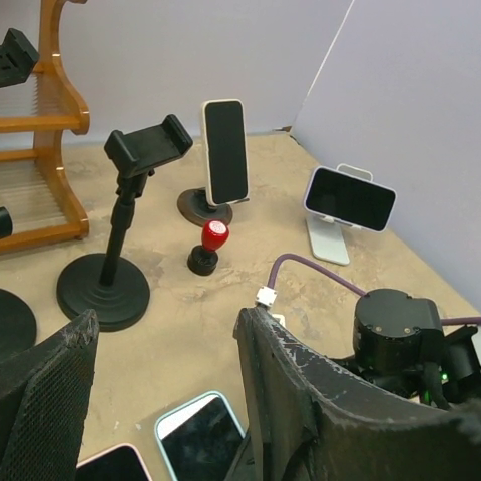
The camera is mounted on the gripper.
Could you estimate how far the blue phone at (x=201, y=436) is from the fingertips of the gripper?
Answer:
About 32.5 cm
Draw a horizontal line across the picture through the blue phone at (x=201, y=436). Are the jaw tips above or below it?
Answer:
Above
